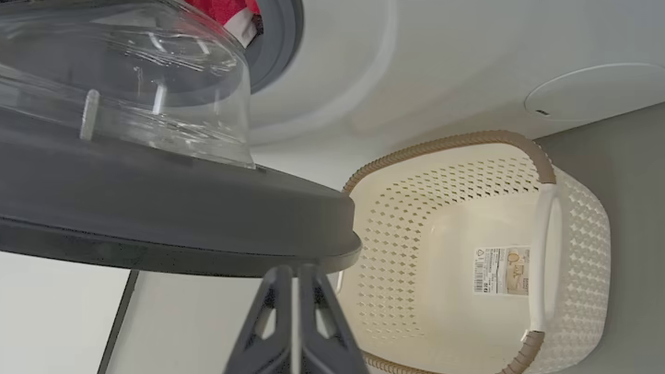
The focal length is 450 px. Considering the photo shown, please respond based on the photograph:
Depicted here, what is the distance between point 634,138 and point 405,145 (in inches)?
8.97

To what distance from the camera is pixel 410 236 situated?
0.617m

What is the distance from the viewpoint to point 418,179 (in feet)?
1.843

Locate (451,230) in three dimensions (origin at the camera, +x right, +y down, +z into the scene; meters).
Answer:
(0.160, 0.059, 0.631)

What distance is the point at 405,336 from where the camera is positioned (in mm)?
576

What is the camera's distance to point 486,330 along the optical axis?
0.549 m

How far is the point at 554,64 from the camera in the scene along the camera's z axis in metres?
0.363

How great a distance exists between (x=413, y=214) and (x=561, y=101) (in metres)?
0.238

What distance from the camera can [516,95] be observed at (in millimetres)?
417

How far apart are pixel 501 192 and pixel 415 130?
13.7 cm

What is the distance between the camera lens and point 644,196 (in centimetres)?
47.5

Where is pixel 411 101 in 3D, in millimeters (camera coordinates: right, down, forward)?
(74, -81, 444)

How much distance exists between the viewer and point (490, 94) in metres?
0.416

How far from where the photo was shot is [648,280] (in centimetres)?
45.2

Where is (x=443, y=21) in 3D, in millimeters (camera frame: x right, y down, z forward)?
(75, -113, 323)
